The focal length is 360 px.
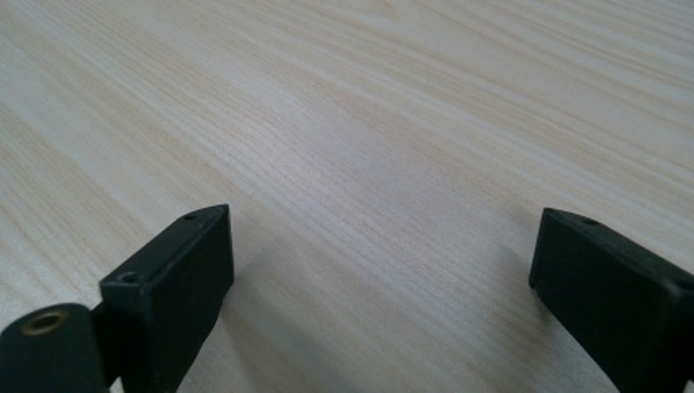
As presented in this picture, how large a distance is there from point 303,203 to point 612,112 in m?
0.120

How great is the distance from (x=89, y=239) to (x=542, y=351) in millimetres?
136

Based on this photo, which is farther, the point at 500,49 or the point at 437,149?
the point at 500,49

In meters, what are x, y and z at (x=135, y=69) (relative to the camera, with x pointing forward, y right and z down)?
(0.143, -0.085, -0.051)

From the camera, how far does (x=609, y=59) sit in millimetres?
145

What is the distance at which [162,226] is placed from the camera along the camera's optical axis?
0.362 feet

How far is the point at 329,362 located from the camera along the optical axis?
9.3 centimetres

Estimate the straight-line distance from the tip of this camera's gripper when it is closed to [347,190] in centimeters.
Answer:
1.3

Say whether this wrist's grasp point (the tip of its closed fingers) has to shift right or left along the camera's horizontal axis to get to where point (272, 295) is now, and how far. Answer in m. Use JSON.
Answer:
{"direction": "left", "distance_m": 0.030}

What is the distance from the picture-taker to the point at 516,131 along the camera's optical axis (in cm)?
12.8

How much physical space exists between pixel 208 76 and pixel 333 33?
0.055 meters

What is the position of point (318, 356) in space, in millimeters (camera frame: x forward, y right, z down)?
(94, -7, 42)

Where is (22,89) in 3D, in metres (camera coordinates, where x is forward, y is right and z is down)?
(0.138, -0.126, -0.042)

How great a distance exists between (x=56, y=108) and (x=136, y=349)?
0.122m

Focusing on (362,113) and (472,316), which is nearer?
(472,316)

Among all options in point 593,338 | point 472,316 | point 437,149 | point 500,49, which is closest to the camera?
point 593,338

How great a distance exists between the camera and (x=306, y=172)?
4.72 inches

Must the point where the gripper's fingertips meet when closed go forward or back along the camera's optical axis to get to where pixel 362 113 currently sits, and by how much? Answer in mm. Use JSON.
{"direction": "forward", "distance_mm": 19}

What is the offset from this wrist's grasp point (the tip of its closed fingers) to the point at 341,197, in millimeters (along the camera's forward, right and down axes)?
(3, -10, -6)

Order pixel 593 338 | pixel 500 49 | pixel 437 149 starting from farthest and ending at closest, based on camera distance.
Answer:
pixel 500 49
pixel 437 149
pixel 593 338

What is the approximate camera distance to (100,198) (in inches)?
4.55

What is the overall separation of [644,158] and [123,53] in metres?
0.203

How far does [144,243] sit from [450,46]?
0.136 metres

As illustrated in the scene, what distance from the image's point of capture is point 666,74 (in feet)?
0.461

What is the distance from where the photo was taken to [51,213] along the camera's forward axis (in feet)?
0.371

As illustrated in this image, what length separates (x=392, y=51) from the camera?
0.147 m

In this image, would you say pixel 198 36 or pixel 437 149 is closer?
pixel 437 149
